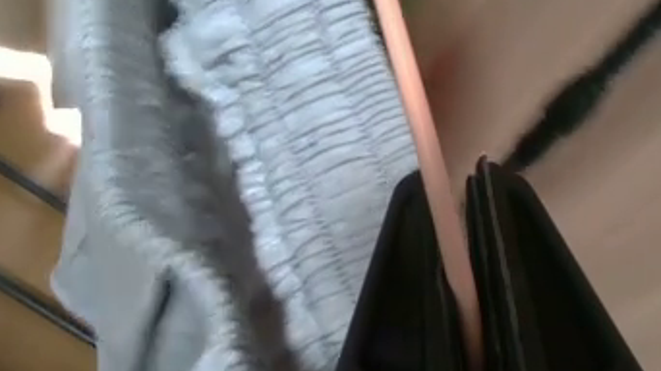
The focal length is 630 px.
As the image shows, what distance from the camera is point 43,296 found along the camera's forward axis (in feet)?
3.314

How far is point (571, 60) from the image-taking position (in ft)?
2.421

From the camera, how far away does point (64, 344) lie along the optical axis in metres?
0.974

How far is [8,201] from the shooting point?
3.473ft

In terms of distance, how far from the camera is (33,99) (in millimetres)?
1154

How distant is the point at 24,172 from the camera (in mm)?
1088

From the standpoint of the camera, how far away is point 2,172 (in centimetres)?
107.7

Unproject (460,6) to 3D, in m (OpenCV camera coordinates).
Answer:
(0.158, -0.215, 0.752)

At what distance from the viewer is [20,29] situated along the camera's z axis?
3.538 ft

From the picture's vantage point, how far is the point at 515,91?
795mm
